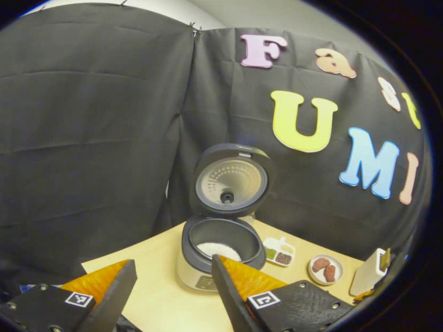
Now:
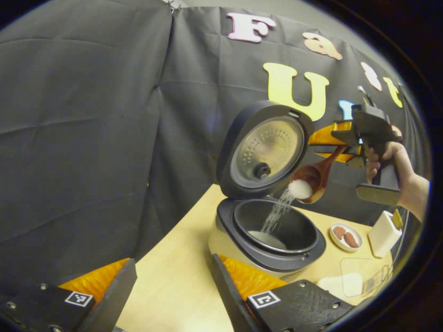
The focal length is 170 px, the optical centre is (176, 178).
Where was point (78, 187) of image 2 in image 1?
[106, 191]
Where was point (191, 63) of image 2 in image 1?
[209, 94]
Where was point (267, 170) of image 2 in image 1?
[230, 198]
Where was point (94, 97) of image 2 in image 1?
[124, 125]
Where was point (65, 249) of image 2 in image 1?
[86, 235]
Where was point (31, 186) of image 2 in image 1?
[70, 186]
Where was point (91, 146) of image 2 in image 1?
[119, 162]
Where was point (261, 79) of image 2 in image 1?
[268, 109]
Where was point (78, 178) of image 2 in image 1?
[106, 184]
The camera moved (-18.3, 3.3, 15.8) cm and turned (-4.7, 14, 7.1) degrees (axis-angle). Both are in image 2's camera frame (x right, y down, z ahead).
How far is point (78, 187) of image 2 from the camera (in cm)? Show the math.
Match in image 1: (106, 191)
Lens distortion: too large to triangulate
Depth by eye ≈ 60.8 cm
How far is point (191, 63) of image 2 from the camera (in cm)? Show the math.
Match in image 1: (209, 94)
Lens distortion: too large to triangulate
Depth by eye ≈ 72.7 cm
